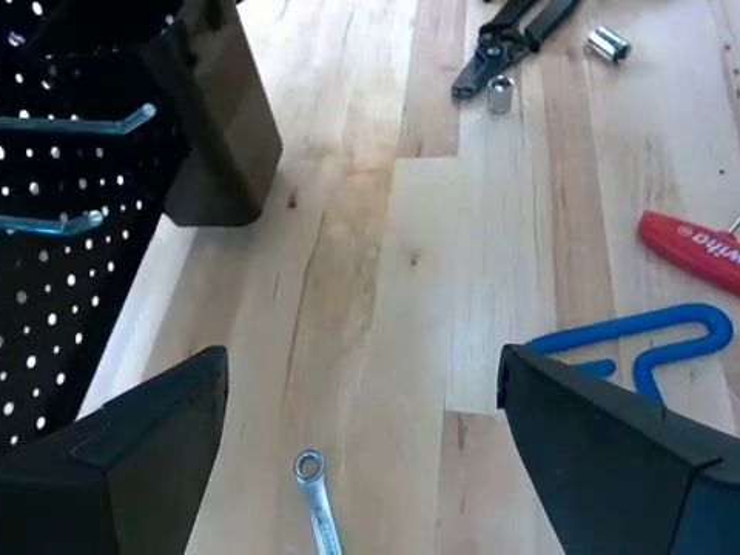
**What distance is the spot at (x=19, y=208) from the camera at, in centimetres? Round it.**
Roughly 23cm.

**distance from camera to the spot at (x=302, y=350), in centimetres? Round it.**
I'd estimate 29cm.

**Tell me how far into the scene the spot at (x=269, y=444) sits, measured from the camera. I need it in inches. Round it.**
The depth is 10in.

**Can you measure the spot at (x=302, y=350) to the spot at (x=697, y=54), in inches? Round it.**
Somewhere around 14in.

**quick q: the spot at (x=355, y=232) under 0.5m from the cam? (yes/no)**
yes

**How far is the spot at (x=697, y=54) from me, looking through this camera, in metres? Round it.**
Close to 0.37m.

